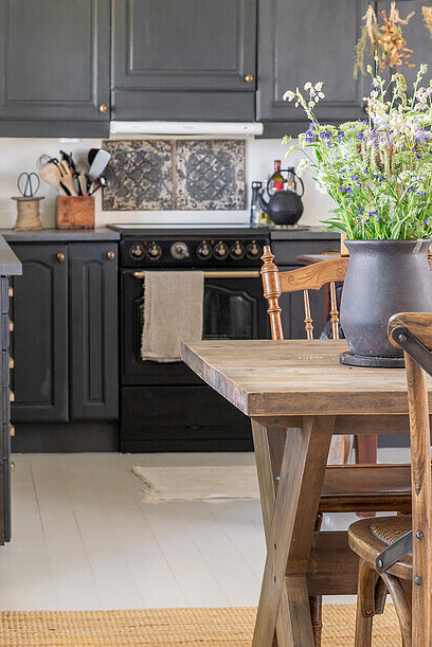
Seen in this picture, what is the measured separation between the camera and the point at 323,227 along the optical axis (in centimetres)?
617

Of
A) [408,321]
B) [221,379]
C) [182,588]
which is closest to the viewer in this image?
[408,321]

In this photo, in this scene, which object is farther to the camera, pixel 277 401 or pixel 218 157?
pixel 218 157

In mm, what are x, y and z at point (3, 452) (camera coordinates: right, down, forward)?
(-654, 397, 3640)

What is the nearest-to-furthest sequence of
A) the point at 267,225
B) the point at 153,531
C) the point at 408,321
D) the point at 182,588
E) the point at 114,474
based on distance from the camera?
1. the point at 408,321
2. the point at 182,588
3. the point at 153,531
4. the point at 114,474
5. the point at 267,225

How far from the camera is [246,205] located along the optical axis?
6.37 metres

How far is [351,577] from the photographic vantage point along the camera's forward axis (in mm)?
2458

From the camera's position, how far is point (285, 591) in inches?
92.8

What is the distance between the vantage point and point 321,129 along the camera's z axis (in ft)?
7.82

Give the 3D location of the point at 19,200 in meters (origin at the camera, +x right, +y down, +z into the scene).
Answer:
(-0.99, -0.62, 5.91)

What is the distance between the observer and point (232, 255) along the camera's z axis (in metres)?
5.58

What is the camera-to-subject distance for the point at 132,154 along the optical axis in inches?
246

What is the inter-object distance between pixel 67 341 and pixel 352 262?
320 cm

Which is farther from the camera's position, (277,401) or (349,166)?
(349,166)

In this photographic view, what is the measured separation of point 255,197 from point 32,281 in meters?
1.42

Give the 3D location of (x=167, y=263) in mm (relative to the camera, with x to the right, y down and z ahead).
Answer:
(-227, -284, 5552)

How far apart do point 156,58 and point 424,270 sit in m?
3.64

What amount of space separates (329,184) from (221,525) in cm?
198

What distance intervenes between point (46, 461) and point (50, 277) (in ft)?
2.80

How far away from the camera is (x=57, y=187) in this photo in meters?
5.98

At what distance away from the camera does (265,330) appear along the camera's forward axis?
568 cm

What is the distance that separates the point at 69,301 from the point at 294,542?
11.0 feet

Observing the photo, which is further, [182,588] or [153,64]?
[153,64]
